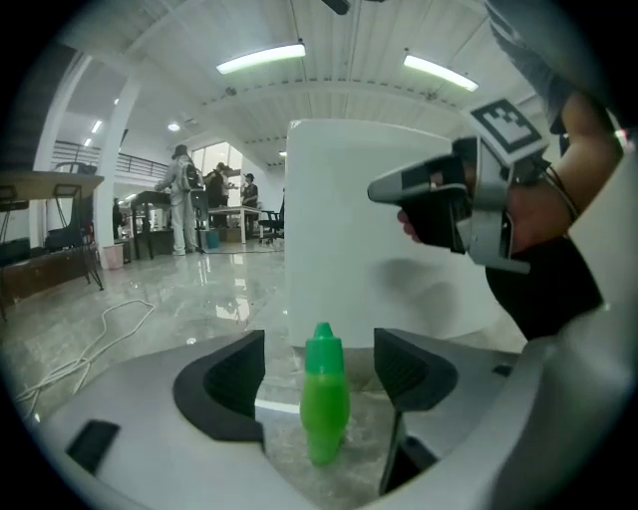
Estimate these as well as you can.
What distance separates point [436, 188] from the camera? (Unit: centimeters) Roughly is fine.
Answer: 12 centimeters
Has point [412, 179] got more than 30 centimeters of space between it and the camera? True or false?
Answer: false
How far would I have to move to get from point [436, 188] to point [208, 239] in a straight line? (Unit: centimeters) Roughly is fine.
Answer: 286 centimeters
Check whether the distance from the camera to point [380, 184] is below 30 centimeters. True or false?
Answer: true
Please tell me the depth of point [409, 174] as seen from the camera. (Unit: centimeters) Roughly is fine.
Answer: 14 centimeters
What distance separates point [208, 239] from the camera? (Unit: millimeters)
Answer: 2169 millimeters
